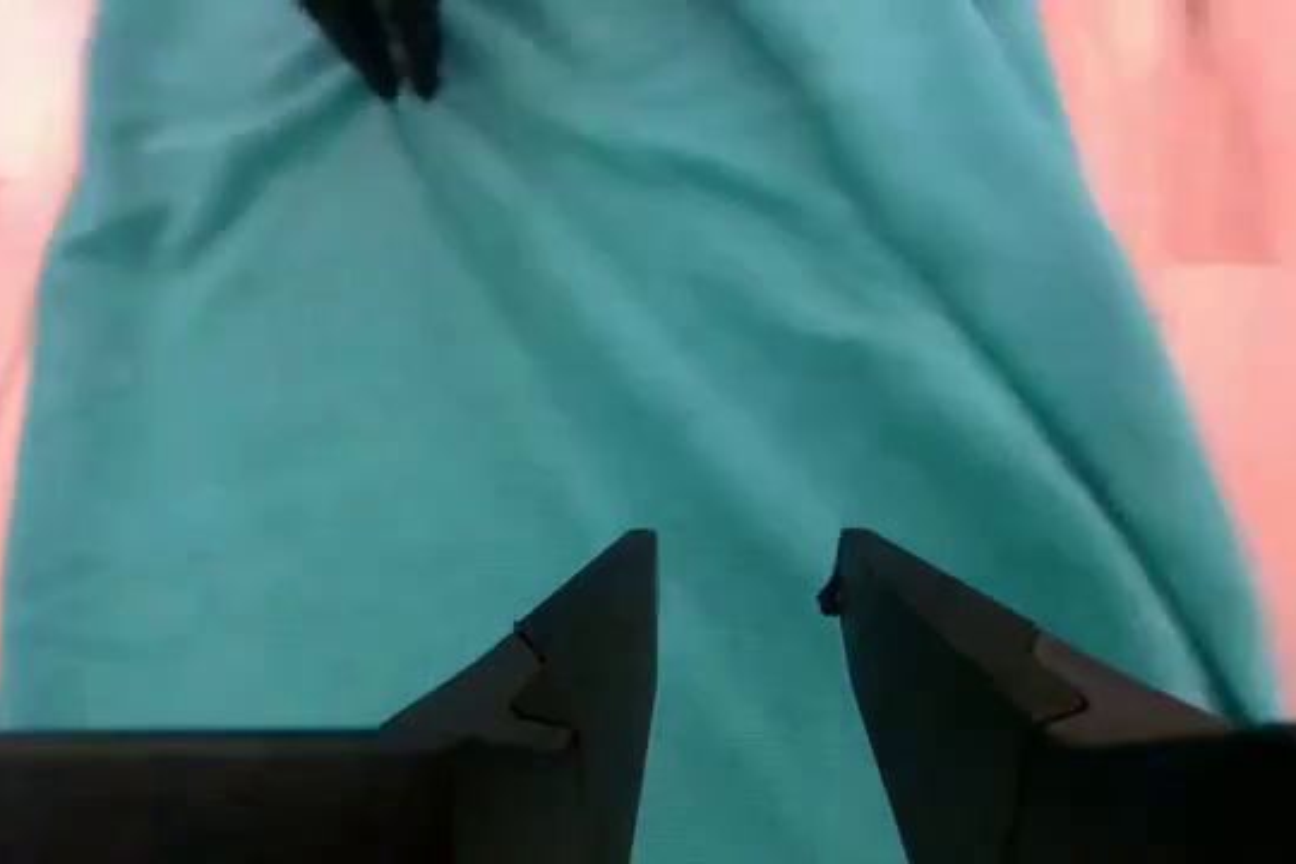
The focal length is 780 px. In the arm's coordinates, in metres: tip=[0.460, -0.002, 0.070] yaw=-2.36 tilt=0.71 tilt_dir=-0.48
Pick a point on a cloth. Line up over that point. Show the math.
Cloth: at (517, 358)
Spot straight below the gripper: (813, 614)
Offset right in the image ≈ -0.079 m
Offset up in the image ≈ 0.071 m
Image right, in the arm's axes = (cos(yaw), sin(yaw)) = (cos(-2.36), sin(-2.36)) = (-0.710, -0.704)
Image up, in the arm's axes = (-sin(yaw), cos(yaw)) = (0.704, -0.710)
Move = offset right * image right + offset up * image up = -0.079 * (-0.710, -0.704) + 0.071 * (0.704, -0.710) = (0.106, 0.005) m
Target = tip + move = (0.460, -0.002) + (0.106, 0.005) = (0.566, 0.003) m
Length of the move = sqrt(0.106^2 + 0.005^2) = 0.106 m
Already lined up (within 0.02 m)? 0.106 >= 0.02, so no
